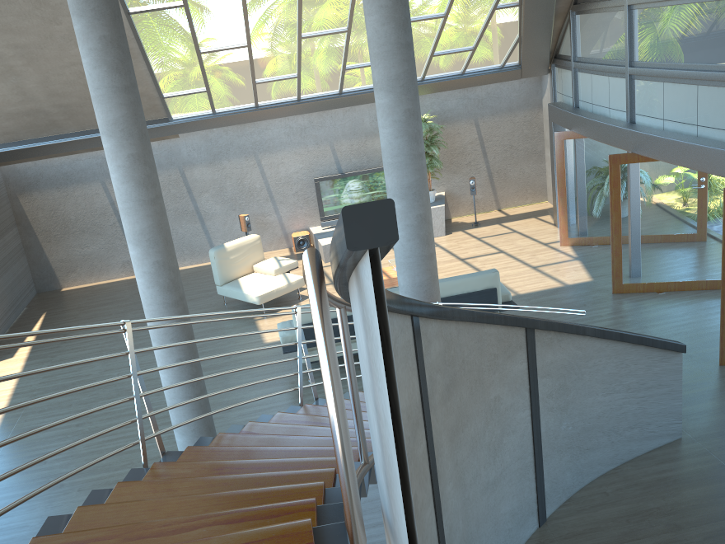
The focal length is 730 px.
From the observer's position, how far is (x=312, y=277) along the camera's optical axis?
5.19 ft

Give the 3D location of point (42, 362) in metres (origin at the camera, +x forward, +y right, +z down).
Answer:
(10.86, -4.81, 1.36)

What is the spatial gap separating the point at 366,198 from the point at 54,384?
23.3 ft

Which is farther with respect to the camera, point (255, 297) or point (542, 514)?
point (255, 297)

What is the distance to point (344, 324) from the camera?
286 centimetres

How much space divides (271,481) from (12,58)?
30.2 ft

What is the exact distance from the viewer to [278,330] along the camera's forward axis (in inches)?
200

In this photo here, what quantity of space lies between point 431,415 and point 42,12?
792cm

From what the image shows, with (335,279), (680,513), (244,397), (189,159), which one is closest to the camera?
(335,279)

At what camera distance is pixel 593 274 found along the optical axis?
11.3m

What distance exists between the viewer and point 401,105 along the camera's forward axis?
20.4ft

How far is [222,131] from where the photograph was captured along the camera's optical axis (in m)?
14.3

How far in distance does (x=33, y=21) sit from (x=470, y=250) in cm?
786

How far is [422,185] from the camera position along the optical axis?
6465 mm

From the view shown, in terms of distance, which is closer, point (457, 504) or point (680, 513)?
point (457, 504)

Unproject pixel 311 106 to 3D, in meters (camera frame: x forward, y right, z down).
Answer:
(13.37, -0.94, -3.01)

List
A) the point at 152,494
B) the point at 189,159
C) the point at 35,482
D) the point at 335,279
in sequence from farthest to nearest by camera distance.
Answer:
the point at 189,159
the point at 35,482
the point at 152,494
the point at 335,279

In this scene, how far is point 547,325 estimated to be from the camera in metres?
5.52

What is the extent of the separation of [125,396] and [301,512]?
298 inches

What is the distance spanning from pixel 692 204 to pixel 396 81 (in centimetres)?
551

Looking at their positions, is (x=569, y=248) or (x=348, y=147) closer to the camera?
(x=569, y=248)

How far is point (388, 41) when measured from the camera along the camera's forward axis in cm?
605

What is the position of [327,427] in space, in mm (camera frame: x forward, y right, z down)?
(4350, -210, 929)
